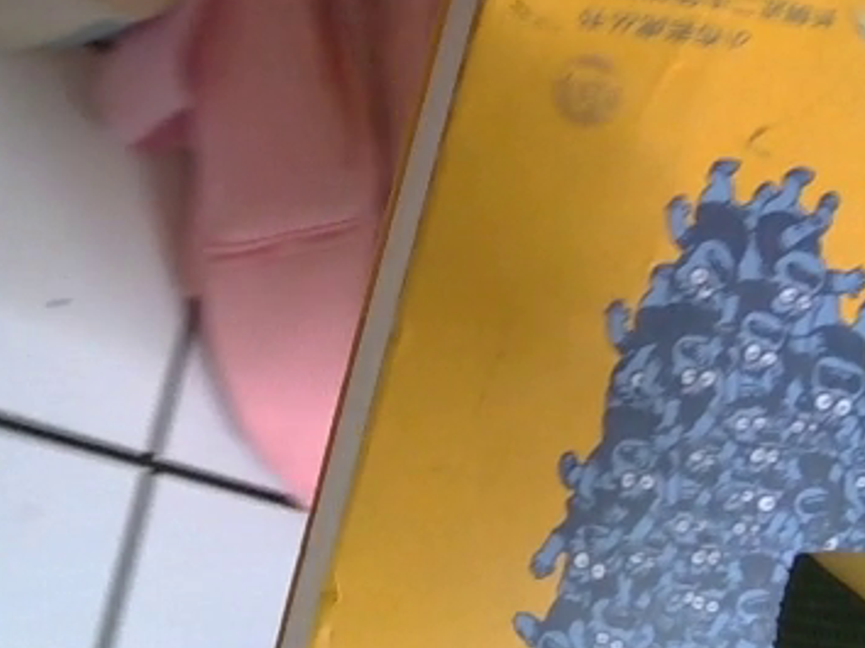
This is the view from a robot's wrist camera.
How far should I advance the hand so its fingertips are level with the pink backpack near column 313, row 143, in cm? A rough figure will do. 15
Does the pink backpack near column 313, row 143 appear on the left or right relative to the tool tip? left
